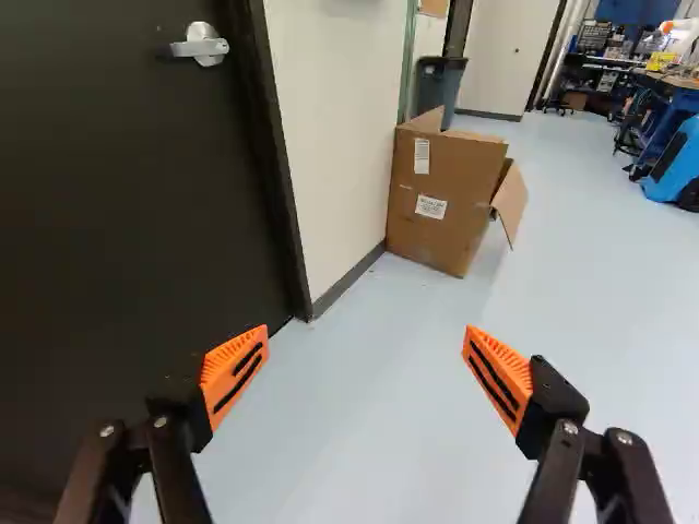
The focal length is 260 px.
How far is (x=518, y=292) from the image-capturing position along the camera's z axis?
4.194 feet

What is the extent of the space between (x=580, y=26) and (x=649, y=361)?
7.221m

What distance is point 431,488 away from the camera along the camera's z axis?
688 millimetres

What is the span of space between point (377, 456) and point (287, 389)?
1.152 feet

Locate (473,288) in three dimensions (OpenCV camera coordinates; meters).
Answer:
(0.571, 0.071, 1.291)

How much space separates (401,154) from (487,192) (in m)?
0.411

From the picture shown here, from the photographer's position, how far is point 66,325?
50.5 cm

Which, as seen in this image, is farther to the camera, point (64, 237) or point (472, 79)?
point (472, 79)

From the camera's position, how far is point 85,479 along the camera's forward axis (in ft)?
0.267

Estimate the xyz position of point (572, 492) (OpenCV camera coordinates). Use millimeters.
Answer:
(69, 70, 80)

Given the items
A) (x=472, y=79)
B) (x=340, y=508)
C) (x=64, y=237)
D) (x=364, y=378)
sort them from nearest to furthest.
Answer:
(x=64, y=237) → (x=340, y=508) → (x=364, y=378) → (x=472, y=79)

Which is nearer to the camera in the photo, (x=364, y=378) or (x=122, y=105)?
(x=122, y=105)

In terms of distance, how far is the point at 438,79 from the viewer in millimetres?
2765

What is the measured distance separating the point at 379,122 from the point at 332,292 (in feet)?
2.365

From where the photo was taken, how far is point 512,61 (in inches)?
157.53

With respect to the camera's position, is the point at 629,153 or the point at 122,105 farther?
the point at 629,153

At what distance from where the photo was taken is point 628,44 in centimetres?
468.9

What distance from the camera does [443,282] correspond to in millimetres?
1319

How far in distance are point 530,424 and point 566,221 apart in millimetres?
2287

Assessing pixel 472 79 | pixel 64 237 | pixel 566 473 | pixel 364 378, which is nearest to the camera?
pixel 566 473

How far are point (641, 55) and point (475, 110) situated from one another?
3.673 metres

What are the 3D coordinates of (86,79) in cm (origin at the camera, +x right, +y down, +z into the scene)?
(-46.3, -33.4, 41.6)

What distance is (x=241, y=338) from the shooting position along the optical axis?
0.156m
